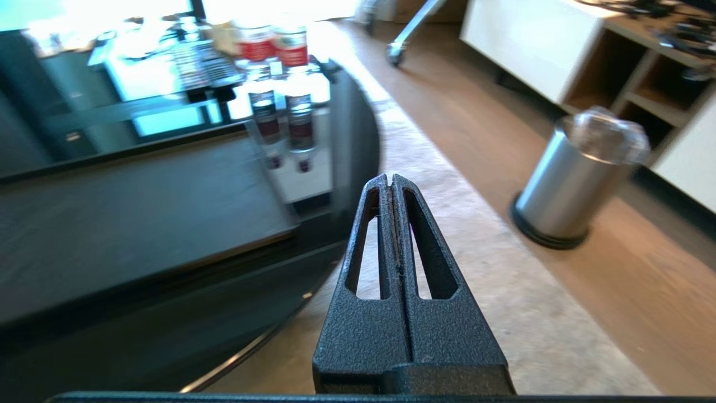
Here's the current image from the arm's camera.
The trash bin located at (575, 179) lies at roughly 88.5 cm from the camera.
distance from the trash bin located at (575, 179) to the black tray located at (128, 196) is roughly 92.7 cm
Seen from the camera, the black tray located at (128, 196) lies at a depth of 47.1 cm.
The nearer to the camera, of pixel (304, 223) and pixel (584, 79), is pixel (304, 223).
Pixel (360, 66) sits 168.6 cm from the camera.
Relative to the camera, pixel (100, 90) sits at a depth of 69.9 cm.
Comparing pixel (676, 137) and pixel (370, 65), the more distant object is pixel (370, 65).
